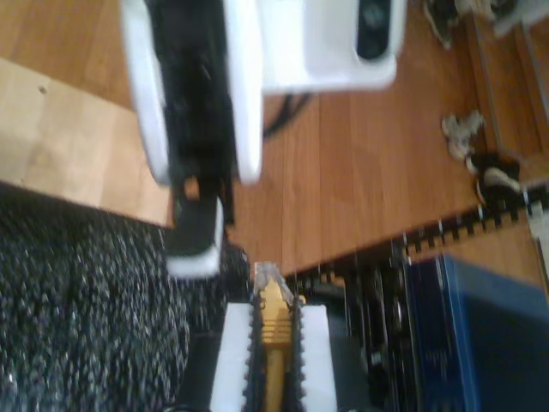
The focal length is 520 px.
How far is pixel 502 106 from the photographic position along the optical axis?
4026 millimetres

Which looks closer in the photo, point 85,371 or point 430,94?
point 85,371

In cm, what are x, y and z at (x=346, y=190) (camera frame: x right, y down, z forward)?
(31.4, -6.3, 248.5)

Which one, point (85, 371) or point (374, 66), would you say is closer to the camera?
point (374, 66)

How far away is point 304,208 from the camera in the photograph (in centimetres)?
223.8

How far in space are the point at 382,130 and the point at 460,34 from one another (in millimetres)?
1884

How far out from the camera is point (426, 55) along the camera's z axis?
12.007 feet

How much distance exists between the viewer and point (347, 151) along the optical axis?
102.56 inches

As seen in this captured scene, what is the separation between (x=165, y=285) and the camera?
1.747 ft

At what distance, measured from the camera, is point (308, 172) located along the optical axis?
233.6 cm

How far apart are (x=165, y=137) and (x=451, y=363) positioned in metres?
0.375

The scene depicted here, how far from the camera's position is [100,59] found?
1827mm

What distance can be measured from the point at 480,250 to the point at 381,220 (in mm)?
937

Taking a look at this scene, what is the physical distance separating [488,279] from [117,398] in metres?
0.391

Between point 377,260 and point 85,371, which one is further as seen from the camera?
point 377,260

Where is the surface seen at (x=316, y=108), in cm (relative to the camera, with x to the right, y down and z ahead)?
(17.6, -46.8, 255.6)

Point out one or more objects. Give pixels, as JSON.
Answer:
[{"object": "cable", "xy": [272, 352]}, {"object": "plug", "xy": [267, 279]}]

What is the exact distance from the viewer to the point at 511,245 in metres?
3.472
